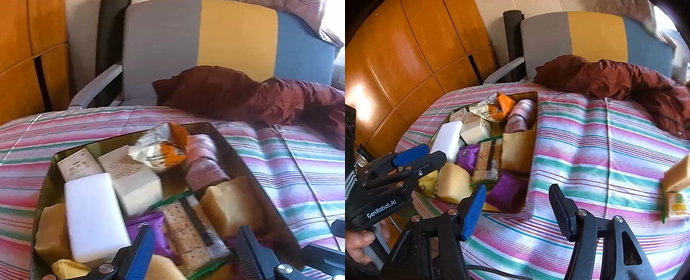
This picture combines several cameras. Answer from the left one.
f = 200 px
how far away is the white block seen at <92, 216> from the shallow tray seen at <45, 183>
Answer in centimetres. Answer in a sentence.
From the shallow tray seen at <45, 183> to the white block seen at <92, 216> it is 12.1 centimeters.

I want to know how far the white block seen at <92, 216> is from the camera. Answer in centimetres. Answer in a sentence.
The camera's distance to the white block seen at <92, 216> comes out to 18.1 centimeters.

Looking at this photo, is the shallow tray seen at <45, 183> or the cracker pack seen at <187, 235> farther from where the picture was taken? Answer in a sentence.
As for the shallow tray seen at <45, 183> and the cracker pack seen at <187, 235>, the farther away is the shallow tray.

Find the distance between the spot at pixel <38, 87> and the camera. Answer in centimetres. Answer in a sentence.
The distance between the lens and the spot at pixel <38, 87> is 94.8 centimeters.

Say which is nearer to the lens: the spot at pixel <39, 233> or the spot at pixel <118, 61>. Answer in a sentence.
In the comparison between the spot at pixel <39, 233> and the spot at pixel <118, 61>, the closer to the camera is the spot at pixel <39, 233>.

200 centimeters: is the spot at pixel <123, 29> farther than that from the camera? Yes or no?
No.

